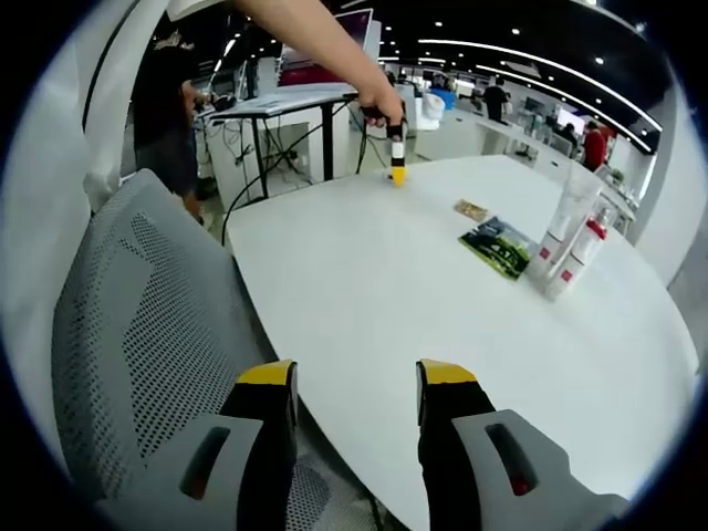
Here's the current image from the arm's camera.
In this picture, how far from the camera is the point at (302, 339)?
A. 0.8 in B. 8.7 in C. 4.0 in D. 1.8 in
B. 8.7 in
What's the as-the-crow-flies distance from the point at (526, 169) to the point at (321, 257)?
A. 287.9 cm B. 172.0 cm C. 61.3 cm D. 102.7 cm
D. 102.7 cm
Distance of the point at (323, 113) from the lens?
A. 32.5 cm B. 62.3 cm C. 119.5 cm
B. 62.3 cm
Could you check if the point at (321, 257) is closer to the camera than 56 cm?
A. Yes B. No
A. Yes
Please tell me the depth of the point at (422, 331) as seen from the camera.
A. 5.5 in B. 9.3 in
B. 9.3 in
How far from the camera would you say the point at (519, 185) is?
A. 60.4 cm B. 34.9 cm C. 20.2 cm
A. 60.4 cm
